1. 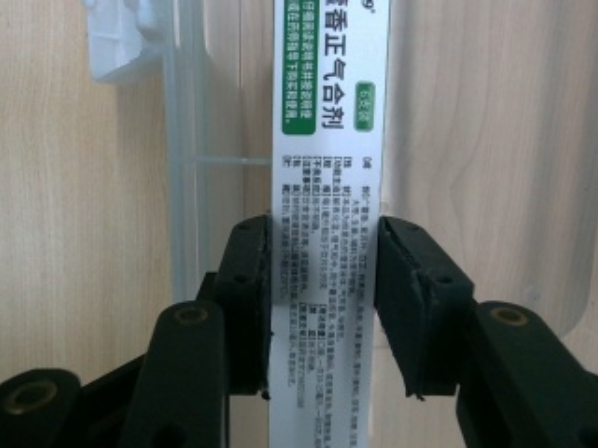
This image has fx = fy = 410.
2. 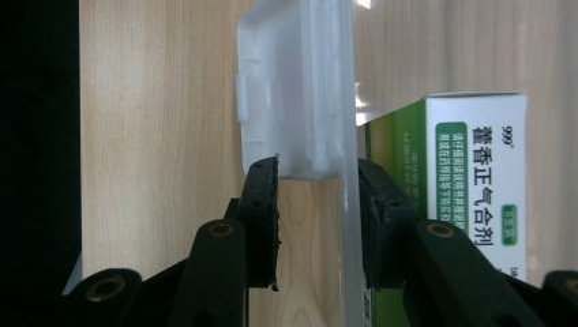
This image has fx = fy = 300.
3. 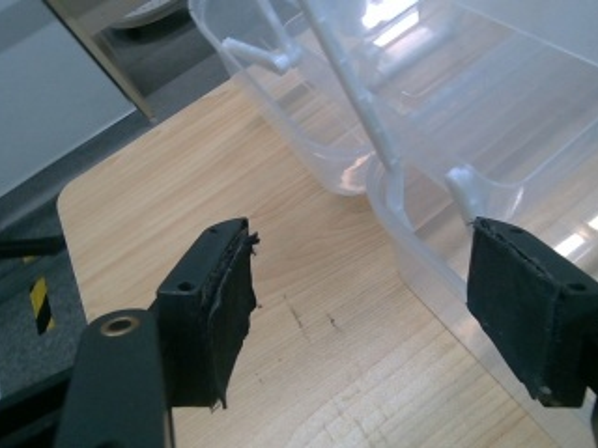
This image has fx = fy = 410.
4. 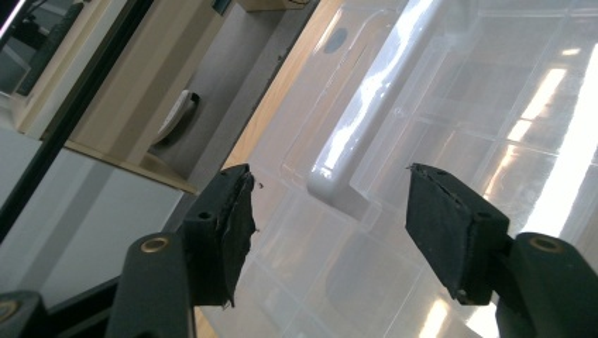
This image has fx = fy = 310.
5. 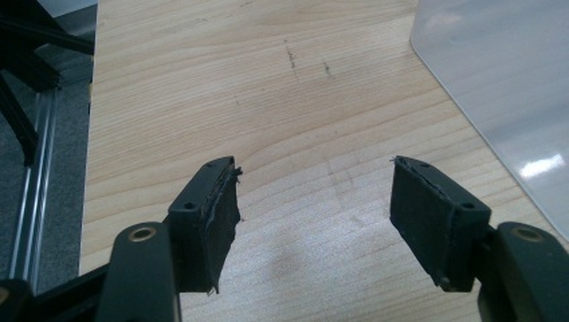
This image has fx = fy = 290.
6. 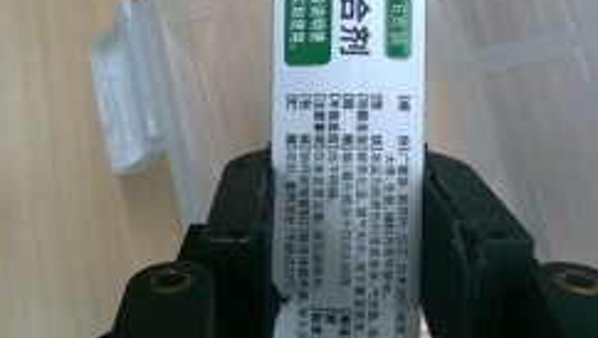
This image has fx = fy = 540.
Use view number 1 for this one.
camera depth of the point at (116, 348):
203 mm.
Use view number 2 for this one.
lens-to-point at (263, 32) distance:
116 mm.
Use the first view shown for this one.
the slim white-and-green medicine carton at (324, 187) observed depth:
96 mm.
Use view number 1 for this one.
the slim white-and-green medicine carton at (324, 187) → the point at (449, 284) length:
37 mm.
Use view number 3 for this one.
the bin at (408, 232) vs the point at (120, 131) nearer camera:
The bin at (408, 232).
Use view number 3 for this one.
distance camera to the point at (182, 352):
73 mm.
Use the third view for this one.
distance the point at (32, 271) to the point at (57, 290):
134 mm.
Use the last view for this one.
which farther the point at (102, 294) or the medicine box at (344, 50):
The point at (102, 294).
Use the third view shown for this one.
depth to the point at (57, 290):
1179 mm.
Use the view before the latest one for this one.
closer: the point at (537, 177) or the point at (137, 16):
The point at (537, 177).
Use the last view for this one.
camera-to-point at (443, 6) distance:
327 mm.
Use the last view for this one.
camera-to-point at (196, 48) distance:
325 mm.
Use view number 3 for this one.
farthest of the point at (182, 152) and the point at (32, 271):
The point at (32, 271).
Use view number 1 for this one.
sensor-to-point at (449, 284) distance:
74 mm.
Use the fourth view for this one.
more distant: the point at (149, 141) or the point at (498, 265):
The point at (149, 141).
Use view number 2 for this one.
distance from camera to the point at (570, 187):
177 mm.
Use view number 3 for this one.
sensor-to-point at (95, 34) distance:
1320 mm.
